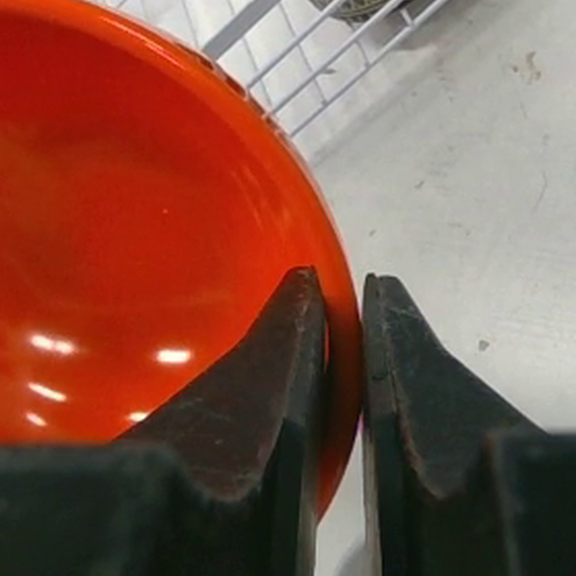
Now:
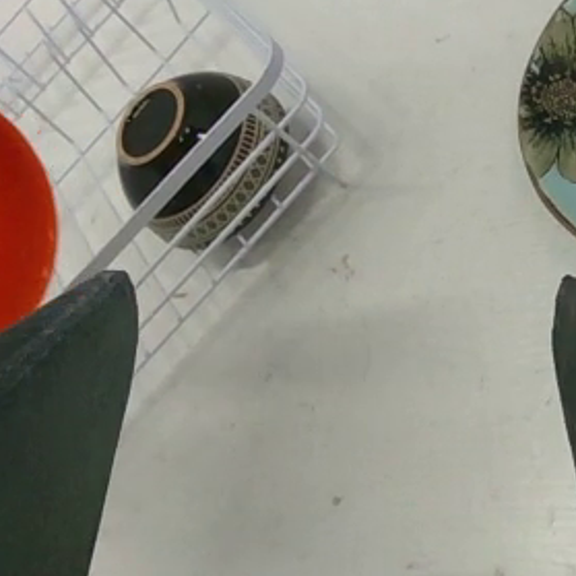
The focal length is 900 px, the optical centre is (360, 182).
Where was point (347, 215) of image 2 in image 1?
[541, 2]
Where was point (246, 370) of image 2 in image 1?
[395, 172]
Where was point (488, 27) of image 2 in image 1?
out of view
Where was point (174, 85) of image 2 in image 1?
out of view
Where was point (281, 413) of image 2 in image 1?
[430, 231]
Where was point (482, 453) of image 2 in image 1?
out of view
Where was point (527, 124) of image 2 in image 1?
out of view
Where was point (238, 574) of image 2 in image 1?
hidden
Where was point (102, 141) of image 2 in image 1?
out of view
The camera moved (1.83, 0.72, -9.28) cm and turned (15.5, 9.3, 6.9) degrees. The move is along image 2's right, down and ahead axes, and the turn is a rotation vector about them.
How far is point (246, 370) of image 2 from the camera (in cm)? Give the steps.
In image 1: (395, 172)
Lens distortion: small
With the camera's turn undone = (395, 172) rotated by (-15.5, -9.3, -6.9) degrees = (260, 426)
Parallax in y = 426 - 370 = 56 px
Pixels from centre = 426 - 182 = 244 px
Depth = (focal length * move down - pixels from centre * move ahead) / parallax = (900 * 0.72 - 244 * (-9.28)) / 56 = (648 - (-2264.32)) / 56 = 2912.32 / 56 = 52.0 cm
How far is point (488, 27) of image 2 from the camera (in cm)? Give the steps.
In image 1: out of view, so can't triangulate
Depth by eye ≈ 53.3 cm
